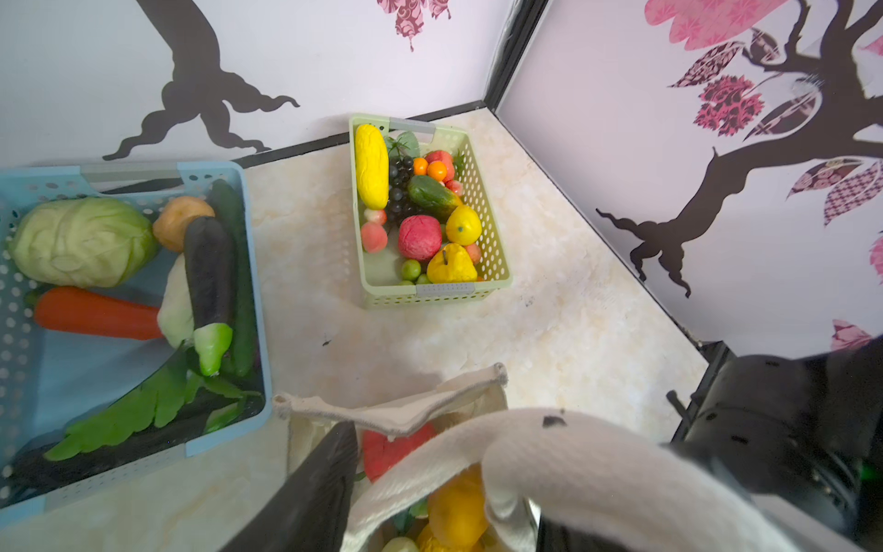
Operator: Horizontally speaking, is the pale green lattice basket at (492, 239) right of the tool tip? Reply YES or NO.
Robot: YES
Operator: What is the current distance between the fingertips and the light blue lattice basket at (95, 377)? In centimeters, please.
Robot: 41.7 centimetres
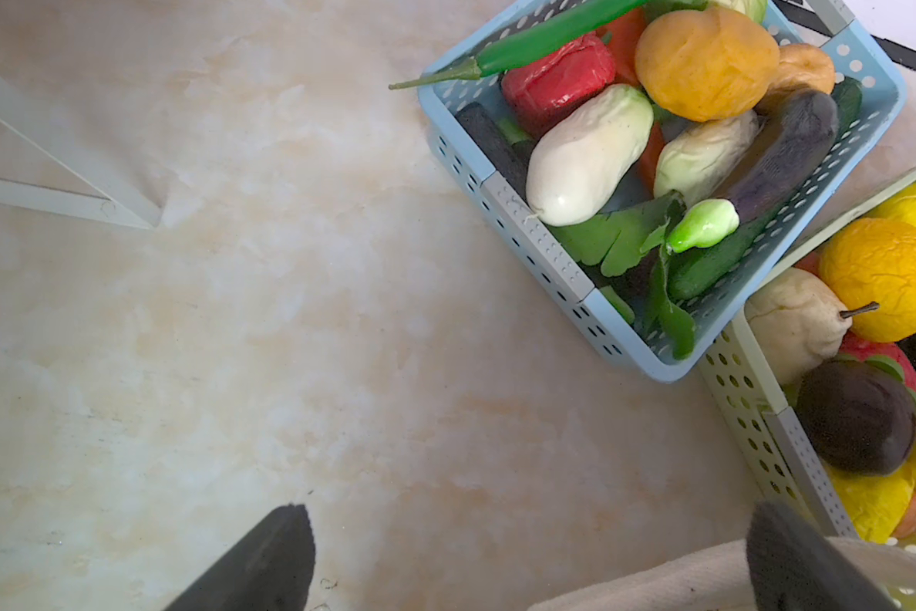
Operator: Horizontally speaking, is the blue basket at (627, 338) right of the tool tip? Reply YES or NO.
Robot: YES
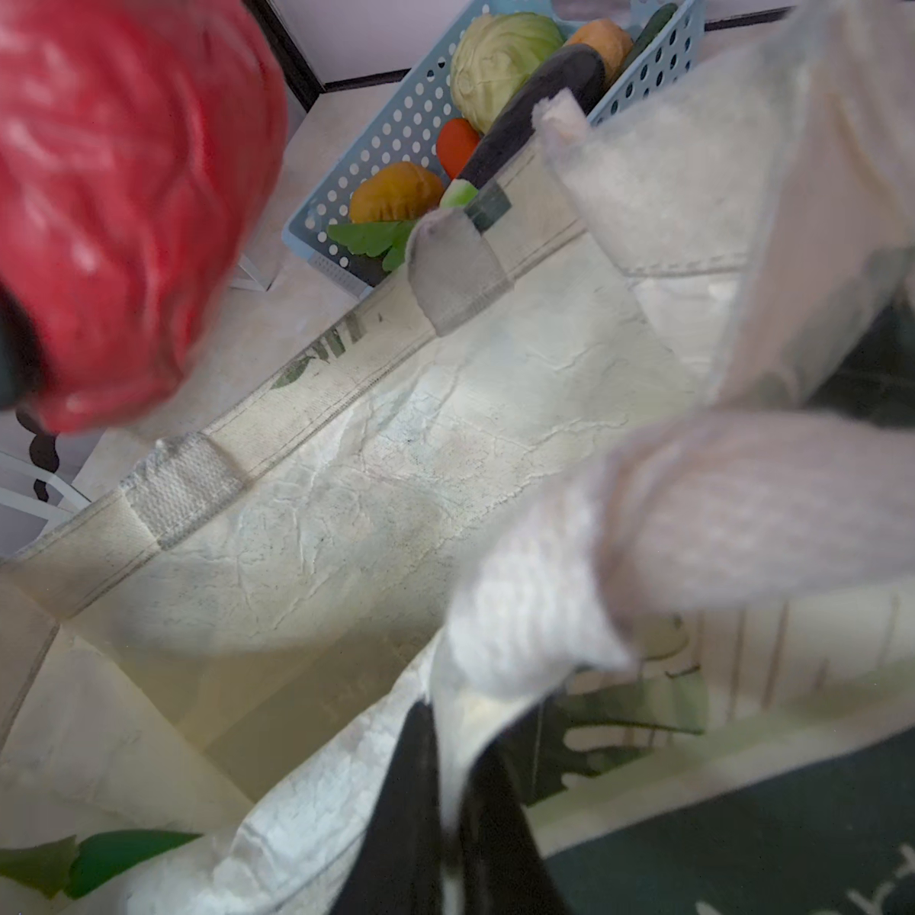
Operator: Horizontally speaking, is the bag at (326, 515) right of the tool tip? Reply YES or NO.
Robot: NO
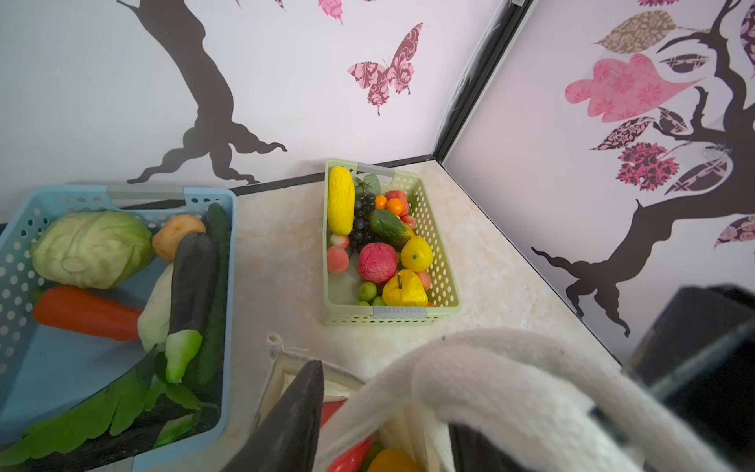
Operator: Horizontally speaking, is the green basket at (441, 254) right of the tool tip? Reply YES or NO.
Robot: YES
